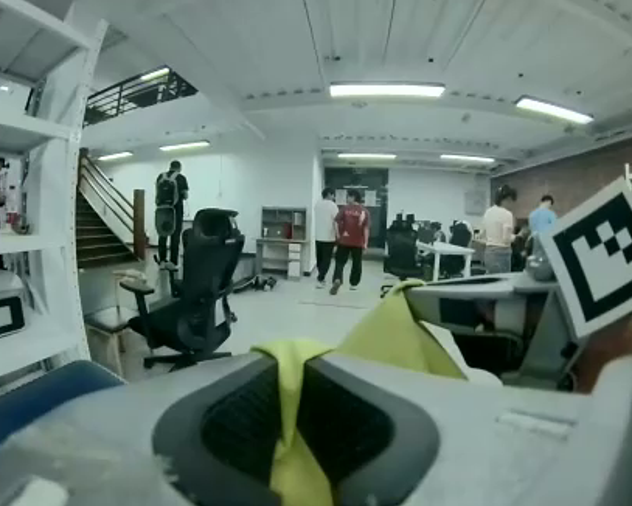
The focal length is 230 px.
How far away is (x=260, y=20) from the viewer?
55.73 inches

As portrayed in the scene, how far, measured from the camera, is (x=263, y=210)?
4154 mm

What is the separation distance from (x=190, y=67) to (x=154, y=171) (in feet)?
10.09

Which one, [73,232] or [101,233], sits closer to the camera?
[73,232]

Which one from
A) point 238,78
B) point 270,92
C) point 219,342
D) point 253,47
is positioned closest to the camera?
point 219,342

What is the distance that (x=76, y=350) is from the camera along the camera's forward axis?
0.63 metres

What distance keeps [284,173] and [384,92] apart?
239.8 centimetres

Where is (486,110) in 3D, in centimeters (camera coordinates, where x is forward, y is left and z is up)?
(253.5, -237.4, 183.5)

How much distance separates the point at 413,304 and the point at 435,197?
525.6 cm

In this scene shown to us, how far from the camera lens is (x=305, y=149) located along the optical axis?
13.115 feet

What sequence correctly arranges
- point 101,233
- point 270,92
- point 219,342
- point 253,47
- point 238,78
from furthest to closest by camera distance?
point 101,233 > point 270,92 > point 238,78 > point 253,47 > point 219,342

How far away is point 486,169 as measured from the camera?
4.55 m

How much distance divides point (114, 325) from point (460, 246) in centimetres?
485.5

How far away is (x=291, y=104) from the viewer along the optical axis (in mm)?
2802

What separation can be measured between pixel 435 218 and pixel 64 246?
5.49 meters

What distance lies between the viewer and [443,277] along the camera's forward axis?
3809mm

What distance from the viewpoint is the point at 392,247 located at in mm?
3437

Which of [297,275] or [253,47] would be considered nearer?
[253,47]

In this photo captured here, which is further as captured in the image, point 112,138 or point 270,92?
point 112,138

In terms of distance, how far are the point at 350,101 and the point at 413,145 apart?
7.845 feet

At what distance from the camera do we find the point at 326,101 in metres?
2.76

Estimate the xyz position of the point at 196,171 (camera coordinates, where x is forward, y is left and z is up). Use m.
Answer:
(4.044, 2.328, 1.594)

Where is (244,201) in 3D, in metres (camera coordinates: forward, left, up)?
(4.143, 1.320, 0.965)
